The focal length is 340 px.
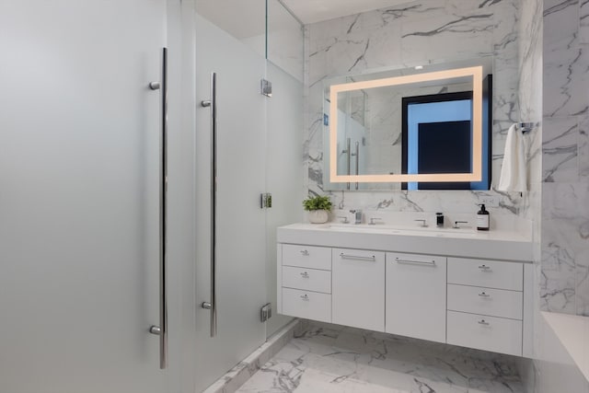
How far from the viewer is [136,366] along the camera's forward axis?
1337 mm

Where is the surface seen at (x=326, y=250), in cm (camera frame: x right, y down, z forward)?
(19, 33, 207)

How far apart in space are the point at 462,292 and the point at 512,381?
699mm

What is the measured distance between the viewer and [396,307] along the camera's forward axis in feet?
6.18

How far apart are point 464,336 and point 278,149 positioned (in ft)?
5.08

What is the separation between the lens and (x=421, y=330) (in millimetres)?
1830

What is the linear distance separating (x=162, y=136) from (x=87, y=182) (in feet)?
0.95

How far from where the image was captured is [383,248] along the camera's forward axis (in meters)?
1.91

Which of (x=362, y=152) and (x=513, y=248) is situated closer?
(x=513, y=248)

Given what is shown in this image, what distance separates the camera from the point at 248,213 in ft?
6.64

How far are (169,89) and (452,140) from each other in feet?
5.73

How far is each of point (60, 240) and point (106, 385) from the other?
56cm

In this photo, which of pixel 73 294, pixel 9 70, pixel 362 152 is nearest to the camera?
pixel 9 70

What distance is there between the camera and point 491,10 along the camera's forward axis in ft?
6.96

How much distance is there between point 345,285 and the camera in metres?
2.02

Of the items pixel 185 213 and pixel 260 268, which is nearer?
pixel 185 213

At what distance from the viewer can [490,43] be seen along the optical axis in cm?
213

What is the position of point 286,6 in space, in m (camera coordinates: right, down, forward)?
(-0.05, -1.33, 2.40)

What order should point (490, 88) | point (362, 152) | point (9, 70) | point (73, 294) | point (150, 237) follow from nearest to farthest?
point (9, 70) < point (73, 294) < point (150, 237) < point (490, 88) < point (362, 152)

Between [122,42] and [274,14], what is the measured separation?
1275mm

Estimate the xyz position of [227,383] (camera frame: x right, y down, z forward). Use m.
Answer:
(-0.35, 0.97, 1.78)

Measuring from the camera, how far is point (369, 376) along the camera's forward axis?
1991 millimetres
